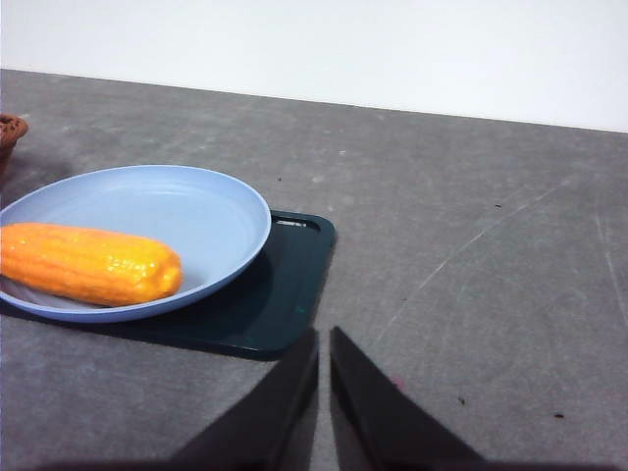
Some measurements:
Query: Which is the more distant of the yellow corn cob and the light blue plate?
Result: The light blue plate, by depth.
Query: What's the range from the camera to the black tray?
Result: Somewhere near 30.1cm.
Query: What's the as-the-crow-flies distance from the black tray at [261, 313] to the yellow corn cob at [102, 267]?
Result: Just about 10.3cm.
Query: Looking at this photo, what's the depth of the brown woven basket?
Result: 39.9cm or so.
